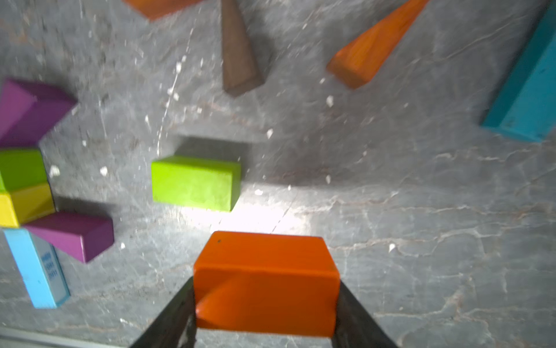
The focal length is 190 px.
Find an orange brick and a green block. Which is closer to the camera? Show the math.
Orange brick: at (267, 279), depth ≈ 8.2 cm
Green block: at (195, 183), depth ≈ 13.9 cm
Compare the depths: 8.2 < 13.9
Closer: orange brick
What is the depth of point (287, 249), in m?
0.097
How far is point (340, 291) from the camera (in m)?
0.080
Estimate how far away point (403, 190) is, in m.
0.156
